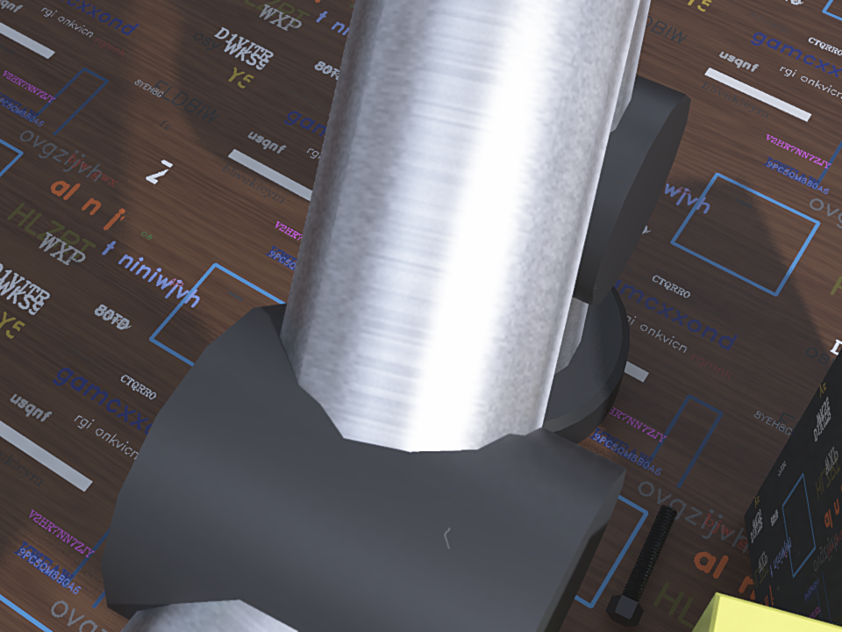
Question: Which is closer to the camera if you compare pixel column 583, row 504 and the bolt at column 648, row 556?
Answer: Pixel column 583, row 504.

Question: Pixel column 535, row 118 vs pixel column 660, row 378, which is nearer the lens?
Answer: Pixel column 535, row 118.

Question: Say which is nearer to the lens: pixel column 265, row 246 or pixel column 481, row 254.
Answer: Pixel column 481, row 254.

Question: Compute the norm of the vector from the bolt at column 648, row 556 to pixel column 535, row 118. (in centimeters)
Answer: Roughly 32 centimeters.

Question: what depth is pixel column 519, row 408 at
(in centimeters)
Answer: Roughly 27 centimeters.

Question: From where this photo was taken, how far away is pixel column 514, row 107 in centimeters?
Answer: Roughly 26 centimeters.

